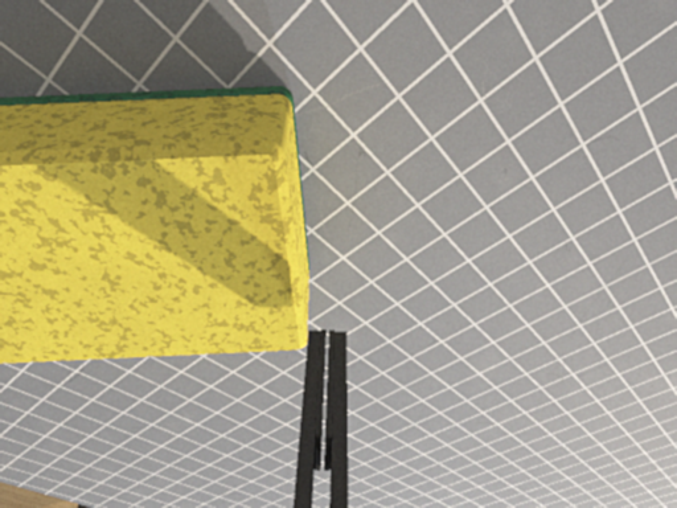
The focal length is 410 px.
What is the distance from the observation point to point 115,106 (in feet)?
0.33

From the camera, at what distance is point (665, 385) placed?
209 millimetres

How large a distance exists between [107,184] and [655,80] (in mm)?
141

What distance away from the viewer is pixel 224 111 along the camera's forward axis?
0.317ft

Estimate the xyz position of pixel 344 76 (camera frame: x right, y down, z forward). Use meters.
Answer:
(0.002, -0.047, 0.110)

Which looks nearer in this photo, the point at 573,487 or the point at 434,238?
the point at 434,238

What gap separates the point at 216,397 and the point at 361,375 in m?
0.07

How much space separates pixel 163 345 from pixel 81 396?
0.380 feet

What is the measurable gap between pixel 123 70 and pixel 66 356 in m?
0.08

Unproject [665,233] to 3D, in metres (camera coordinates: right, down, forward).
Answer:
(0.116, -0.007, 0.148)

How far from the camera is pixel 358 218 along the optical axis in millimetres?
139

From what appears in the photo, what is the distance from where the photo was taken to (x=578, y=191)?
13.5 centimetres

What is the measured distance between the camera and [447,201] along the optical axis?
0.447 ft

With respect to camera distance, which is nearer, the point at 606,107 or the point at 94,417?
the point at 606,107

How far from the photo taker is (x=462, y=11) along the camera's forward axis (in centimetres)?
10.2

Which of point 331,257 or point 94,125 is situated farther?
point 331,257

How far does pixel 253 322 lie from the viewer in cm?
11.4
